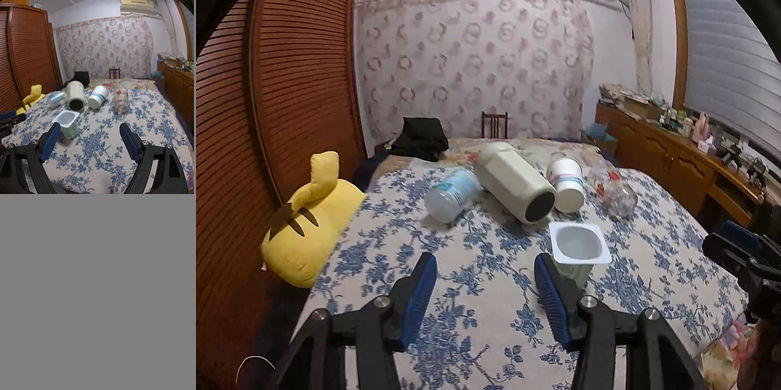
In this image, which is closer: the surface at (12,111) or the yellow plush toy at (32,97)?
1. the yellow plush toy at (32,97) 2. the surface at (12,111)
2.
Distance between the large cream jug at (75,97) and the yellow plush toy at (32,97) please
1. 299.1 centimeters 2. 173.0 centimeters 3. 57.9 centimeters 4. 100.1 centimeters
3.
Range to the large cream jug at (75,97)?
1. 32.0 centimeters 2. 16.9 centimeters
1.
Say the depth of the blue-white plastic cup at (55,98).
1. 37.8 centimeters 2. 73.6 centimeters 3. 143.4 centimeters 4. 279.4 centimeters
1.
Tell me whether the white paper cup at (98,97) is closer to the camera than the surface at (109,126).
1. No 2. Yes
1.
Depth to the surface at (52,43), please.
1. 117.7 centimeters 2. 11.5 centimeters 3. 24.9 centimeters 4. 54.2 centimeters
1.
